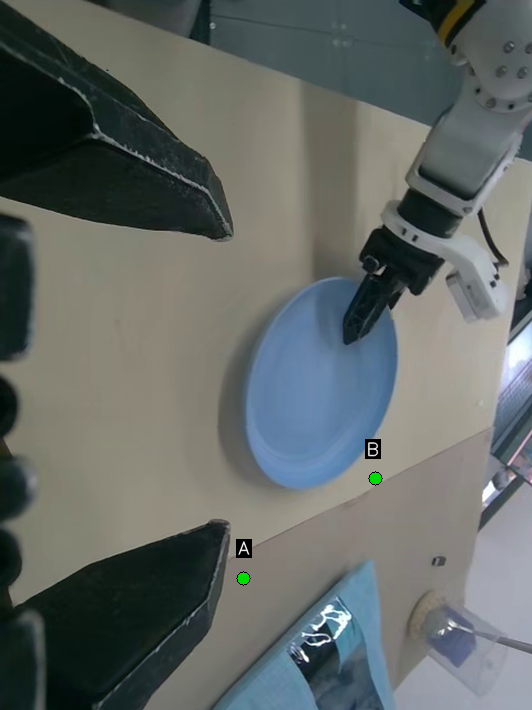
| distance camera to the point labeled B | 51 centimetres |
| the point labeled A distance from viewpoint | 40 centimetres |
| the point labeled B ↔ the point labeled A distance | 20 centimetres |
